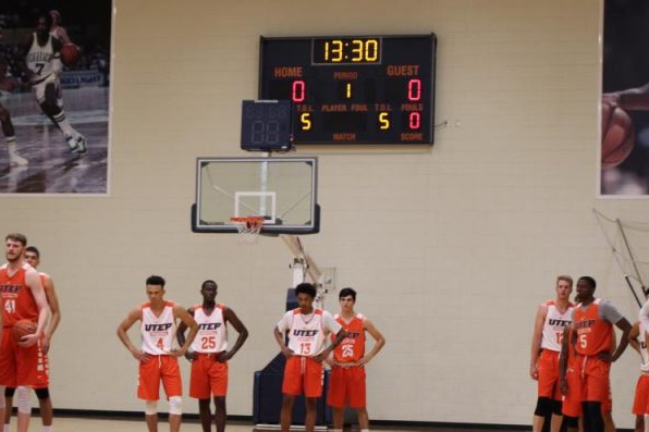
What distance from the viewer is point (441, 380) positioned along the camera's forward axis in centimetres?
2060

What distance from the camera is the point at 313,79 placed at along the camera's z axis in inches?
827

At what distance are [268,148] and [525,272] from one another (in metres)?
4.48

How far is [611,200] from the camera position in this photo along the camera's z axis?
20392 millimetres

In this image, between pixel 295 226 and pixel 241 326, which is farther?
pixel 295 226

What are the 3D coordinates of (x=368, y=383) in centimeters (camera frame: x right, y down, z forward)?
(67, 253, 2075)

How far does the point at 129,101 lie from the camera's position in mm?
21787

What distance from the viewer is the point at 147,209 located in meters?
21.6

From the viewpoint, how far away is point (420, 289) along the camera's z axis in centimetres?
2077

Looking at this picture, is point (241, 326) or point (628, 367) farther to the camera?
point (628, 367)

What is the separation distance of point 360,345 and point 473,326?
5884mm

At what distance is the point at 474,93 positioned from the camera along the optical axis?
20.9 meters

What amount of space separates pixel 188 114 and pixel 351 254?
3.39 m

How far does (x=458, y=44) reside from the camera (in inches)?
829

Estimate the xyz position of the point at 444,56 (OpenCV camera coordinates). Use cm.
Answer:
(180, -240, 2105)

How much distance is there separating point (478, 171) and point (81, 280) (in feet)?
21.2

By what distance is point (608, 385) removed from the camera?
44.6 ft

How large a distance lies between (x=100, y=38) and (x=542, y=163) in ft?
23.8

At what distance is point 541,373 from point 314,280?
580cm

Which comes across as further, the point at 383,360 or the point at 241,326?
the point at 383,360

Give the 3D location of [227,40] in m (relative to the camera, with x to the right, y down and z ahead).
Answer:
(-1.53, -2.75, 21.68)
